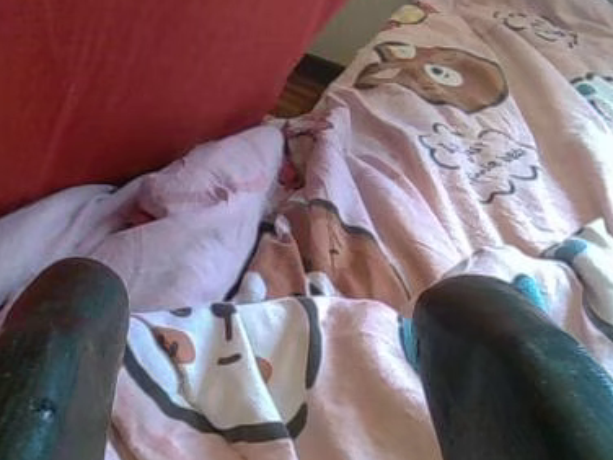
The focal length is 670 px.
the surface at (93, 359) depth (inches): 3.1
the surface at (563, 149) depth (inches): 32.1
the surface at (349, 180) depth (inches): 25.8
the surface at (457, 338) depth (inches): 3.6
